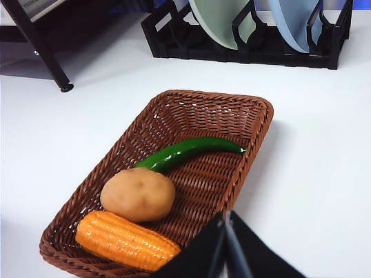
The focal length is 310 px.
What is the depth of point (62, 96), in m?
0.665
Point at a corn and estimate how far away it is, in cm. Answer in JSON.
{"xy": [125, 240], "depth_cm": 32.2}
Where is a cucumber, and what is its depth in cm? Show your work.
Pixel: (186, 151)
Edges: (135, 164), (234, 142)
Apparent size = √((234 - 135)² + (164 - 142)²) = 101 px
Physical size ≈ 13.7 cm
Depth = focal length · physical size / apparent size = 310 · 13.7 / 101 = 42.0 cm
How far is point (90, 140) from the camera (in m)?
0.546
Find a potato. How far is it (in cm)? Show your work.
Pixel: (137, 194)
Edges: (106, 182), (171, 207)
Apparent size = √((171 - 106)² + (207 - 182)²) = 70 px
Physical size ≈ 8.1 cm
Depth = focal length · physical size / apparent size = 310 · 8.1 / 70 = 35.9 cm
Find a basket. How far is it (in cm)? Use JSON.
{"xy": [206, 125], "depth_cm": 48.2}
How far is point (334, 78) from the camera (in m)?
0.540
